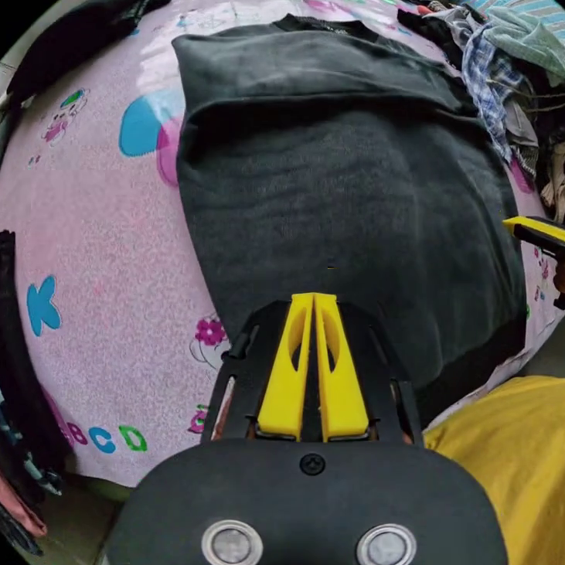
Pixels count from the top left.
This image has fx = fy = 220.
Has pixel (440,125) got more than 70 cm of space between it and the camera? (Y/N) N
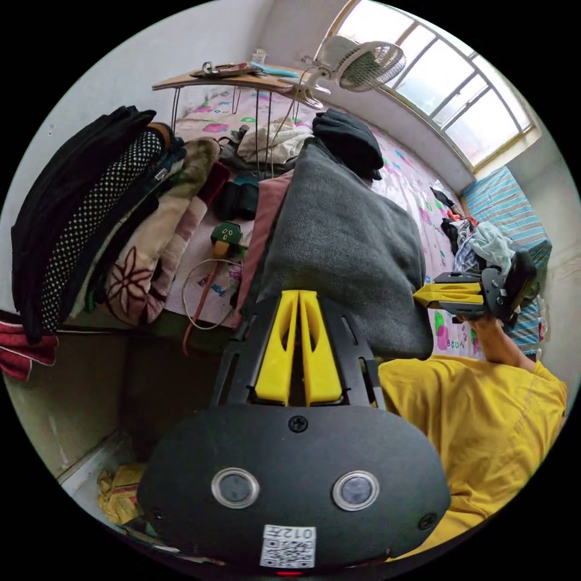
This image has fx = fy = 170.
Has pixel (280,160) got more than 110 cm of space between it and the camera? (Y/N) N
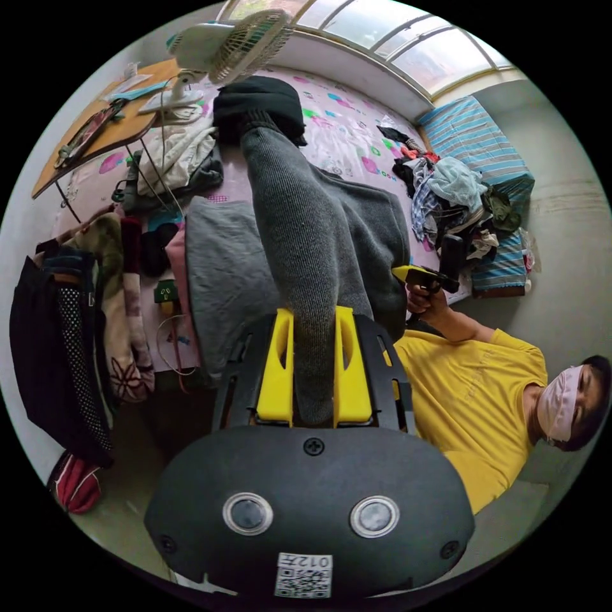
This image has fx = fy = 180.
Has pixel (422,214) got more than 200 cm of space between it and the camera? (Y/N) N
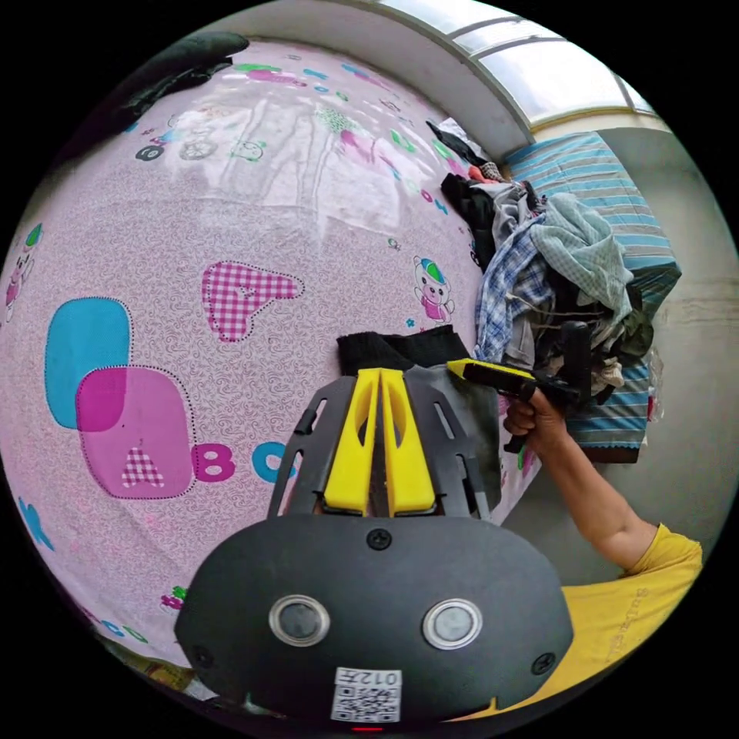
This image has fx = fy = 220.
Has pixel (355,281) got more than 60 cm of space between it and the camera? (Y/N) N
